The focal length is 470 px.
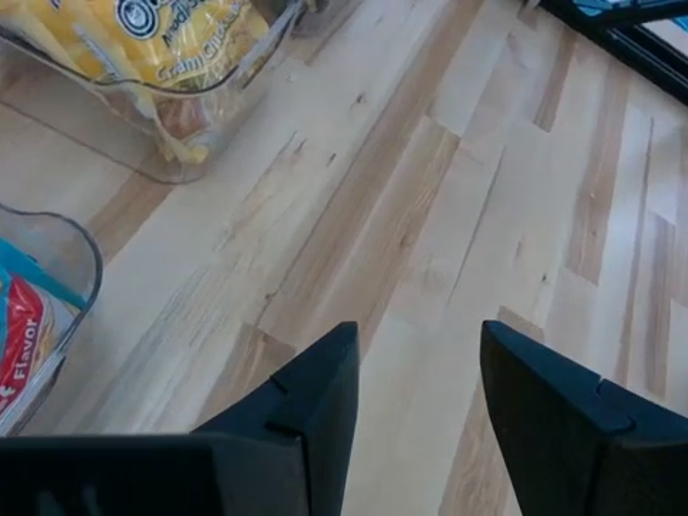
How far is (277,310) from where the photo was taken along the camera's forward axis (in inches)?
12.81

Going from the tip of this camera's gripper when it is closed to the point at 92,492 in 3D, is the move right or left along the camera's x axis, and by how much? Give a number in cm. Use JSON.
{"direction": "left", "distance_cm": 3.8}

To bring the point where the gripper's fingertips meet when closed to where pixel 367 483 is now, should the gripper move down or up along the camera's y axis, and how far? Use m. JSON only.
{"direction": "down", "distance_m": 0.124}

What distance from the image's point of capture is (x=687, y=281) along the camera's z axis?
18.32 inches

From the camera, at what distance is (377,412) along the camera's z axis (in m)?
0.314

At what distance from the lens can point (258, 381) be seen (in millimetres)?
301

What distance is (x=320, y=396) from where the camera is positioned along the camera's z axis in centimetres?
6.9

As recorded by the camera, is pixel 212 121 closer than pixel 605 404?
No

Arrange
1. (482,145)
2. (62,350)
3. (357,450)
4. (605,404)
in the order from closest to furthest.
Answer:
1. (605,404)
2. (62,350)
3. (357,450)
4. (482,145)

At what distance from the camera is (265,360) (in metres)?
0.309

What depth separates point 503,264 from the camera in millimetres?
401

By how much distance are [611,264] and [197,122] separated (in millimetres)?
395

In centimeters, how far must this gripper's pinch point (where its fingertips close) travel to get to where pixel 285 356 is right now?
21.8

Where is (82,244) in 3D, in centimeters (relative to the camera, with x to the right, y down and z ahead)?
(-16.7, -0.9, 30.8)

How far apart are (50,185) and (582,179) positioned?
47.9 cm

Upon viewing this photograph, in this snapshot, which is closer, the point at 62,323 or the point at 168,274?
the point at 62,323

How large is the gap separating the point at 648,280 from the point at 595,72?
291 mm

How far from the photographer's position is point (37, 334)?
201 mm

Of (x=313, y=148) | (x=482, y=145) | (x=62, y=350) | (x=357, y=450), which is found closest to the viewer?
(x=62, y=350)

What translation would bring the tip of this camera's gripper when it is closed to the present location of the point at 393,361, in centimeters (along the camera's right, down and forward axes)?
(1.8, 5.5, 22.5)

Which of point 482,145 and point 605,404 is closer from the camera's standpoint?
point 605,404

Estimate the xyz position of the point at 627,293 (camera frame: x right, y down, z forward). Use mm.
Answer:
(276, 34, 431)

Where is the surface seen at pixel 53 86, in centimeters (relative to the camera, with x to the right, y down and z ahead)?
(-20.9, -12.4, 34.9)

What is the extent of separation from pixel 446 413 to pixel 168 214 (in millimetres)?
242

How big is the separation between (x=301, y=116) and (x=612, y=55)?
475 millimetres

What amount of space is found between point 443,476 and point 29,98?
15.35 inches

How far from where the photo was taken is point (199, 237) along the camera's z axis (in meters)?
0.332
